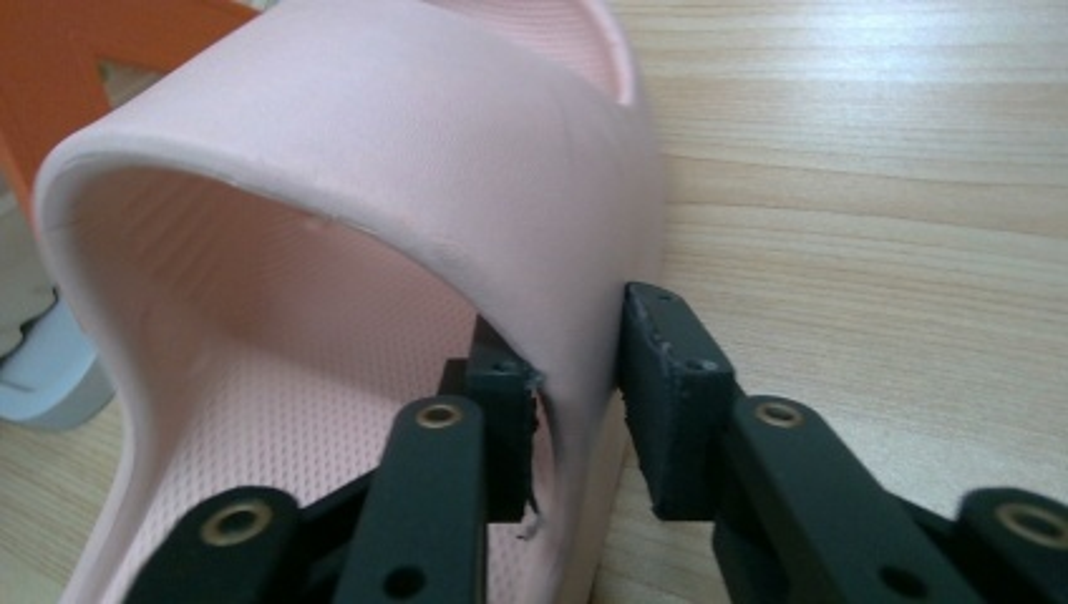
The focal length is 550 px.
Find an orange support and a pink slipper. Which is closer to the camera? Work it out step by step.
Orange support: at (61, 33), depth ≈ 15.3 cm
Pink slipper: at (379, 179), depth ≈ 7.7 cm
Depths: 7.7 < 15.3
Closer: pink slipper
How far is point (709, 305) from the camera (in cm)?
14.1
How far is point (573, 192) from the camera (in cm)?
9.7
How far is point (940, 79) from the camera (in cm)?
15.1
